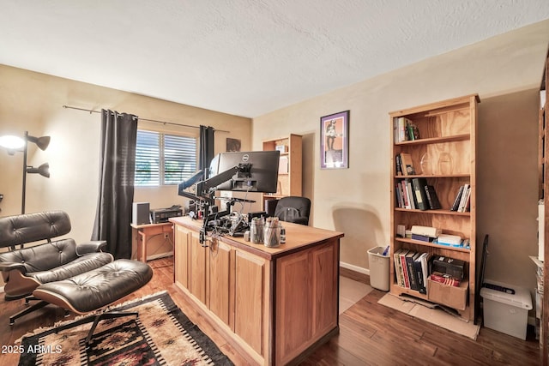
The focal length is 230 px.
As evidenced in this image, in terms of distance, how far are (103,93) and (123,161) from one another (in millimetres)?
974

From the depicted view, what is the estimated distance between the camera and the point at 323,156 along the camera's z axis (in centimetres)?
343

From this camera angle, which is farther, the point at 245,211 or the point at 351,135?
the point at 245,211

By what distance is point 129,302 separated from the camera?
2291mm

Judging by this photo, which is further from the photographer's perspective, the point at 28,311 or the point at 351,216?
the point at 351,216

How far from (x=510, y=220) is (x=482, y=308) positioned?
0.81m

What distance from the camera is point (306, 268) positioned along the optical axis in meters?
1.54

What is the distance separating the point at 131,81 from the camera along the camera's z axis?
116 inches

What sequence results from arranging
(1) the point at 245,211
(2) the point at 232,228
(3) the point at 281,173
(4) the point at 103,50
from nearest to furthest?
(2) the point at 232,228, (4) the point at 103,50, (3) the point at 281,173, (1) the point at 245,211

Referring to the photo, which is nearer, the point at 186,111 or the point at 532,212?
the point at 532,212

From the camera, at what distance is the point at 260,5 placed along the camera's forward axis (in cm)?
169

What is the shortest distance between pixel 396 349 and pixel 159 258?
337 centimetres

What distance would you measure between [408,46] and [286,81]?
1.41 m

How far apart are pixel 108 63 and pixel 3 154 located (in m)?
1.56

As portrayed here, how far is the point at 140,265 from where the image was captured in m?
2.13

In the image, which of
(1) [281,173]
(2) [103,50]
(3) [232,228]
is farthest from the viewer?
(1) [281,173]

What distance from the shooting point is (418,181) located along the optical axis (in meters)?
2.27

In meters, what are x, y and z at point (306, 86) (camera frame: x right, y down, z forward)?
(0.45, -1.35, 3.17)

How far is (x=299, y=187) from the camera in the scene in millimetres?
3674

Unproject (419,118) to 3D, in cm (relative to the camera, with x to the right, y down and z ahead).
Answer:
(158, -70, 248)

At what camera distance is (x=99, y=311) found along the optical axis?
6.95 feet

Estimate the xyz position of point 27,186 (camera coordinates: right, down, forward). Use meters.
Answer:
(-2.91, 0.04, 2.67)

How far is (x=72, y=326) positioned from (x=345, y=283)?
2.67 metres
